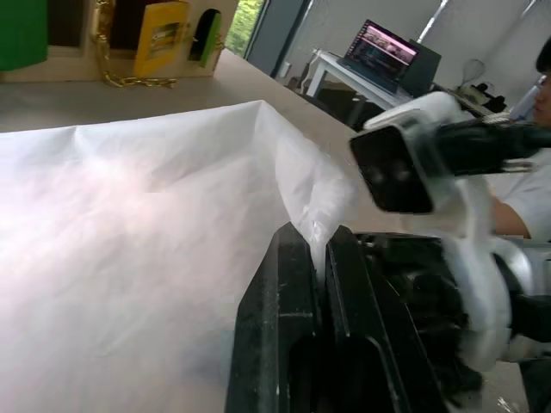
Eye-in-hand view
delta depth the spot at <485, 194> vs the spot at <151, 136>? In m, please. approx. 0.029 m
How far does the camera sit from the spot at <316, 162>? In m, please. approx. 0.098 m
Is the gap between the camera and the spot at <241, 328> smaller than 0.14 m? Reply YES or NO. YES
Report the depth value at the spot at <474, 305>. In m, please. approx. 0.128 m
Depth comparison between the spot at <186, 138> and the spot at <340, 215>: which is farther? the spot at <186, 138>
